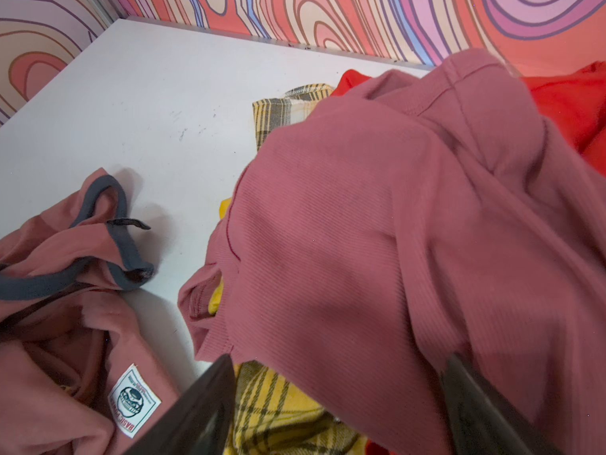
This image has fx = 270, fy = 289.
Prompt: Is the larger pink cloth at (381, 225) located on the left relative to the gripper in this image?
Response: no

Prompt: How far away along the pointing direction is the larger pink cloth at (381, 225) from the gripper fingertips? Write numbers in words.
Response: two inches

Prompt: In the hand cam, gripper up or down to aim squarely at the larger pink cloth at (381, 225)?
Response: up

